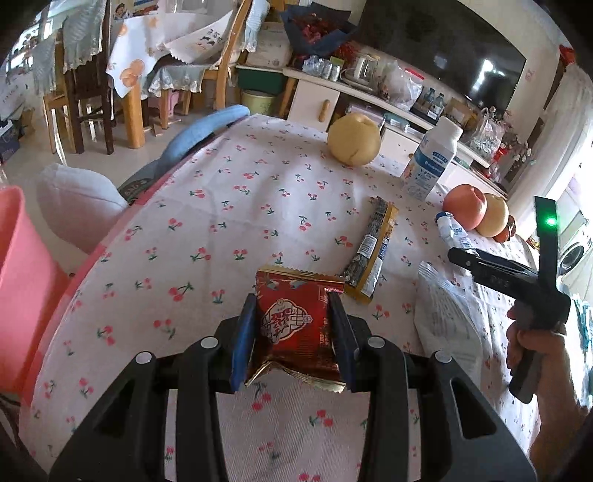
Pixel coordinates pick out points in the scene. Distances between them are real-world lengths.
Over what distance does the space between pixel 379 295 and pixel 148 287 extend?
0.604ft

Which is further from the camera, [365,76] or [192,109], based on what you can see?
[192,109]

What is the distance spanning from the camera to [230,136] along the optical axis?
0.301 metres

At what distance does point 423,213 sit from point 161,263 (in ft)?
1.085

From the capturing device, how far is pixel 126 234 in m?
0.159

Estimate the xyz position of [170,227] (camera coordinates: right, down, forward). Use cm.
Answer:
(-10.6, -1.2, 17.6)

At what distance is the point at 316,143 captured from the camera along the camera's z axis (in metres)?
0.344

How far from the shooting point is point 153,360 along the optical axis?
0.060 metres

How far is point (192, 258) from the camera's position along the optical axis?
0.537ft

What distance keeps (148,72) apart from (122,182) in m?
0.575

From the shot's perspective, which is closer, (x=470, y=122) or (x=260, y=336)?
(x=260, y=336)

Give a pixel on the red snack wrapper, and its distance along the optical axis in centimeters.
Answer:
(297,323), 9.8 centimeters

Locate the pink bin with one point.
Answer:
(22,289)

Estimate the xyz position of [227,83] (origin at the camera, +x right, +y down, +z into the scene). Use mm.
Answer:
(-394, -956, 1093)

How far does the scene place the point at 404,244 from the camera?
0.234 metres

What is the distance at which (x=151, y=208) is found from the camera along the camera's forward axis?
18.3 cm

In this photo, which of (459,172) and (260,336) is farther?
(459,172)

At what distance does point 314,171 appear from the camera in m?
0.285

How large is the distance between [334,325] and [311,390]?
6.3 centimetres
